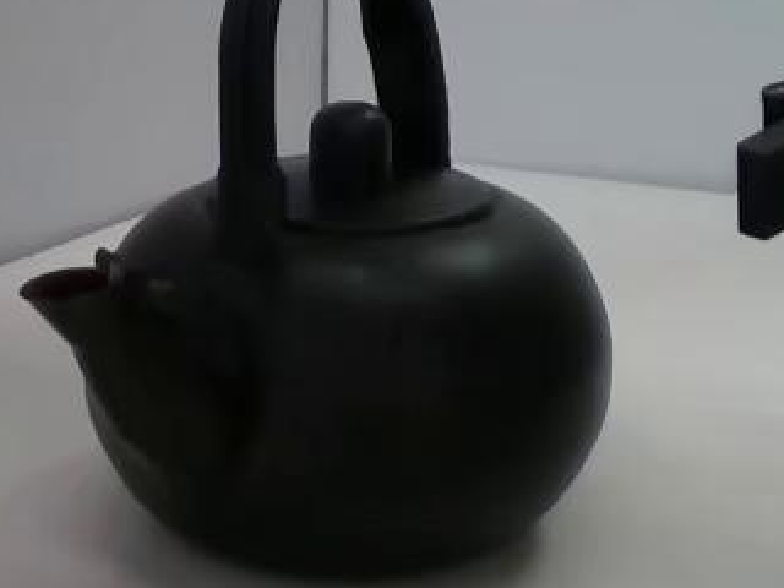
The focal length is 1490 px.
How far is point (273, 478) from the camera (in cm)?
33.3
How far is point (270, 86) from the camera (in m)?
0.34
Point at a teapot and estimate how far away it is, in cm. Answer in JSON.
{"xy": [344, 385], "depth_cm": 32.8}
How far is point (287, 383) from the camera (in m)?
0.33
